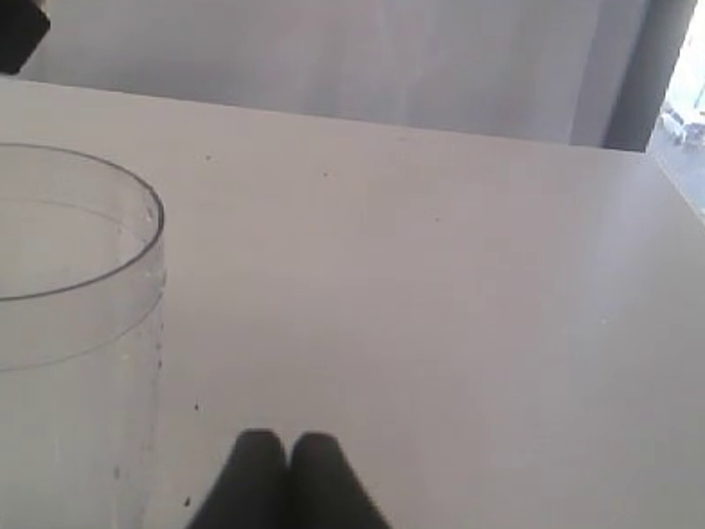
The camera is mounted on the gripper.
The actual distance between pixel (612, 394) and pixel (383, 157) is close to 11.6 inches.
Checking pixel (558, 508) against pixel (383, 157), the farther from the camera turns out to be pixel (383, 157).
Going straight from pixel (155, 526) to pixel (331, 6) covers 20.6 inches.
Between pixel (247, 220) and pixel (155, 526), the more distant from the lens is pixel (247, 220).
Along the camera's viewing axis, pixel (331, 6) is 29.2 inches out.
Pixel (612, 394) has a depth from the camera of 17.4 inches.
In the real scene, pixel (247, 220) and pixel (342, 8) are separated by 10.6 inches, point to point.
